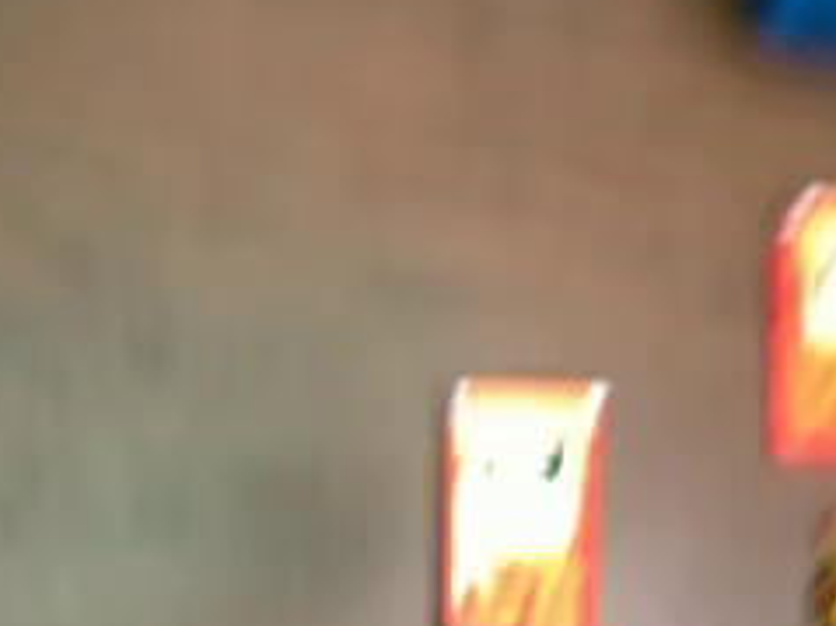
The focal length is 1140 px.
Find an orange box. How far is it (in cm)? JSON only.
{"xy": [522, 473], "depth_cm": 29.1}
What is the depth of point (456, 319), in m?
0.290
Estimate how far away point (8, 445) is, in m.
0.269
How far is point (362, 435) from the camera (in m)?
0.284
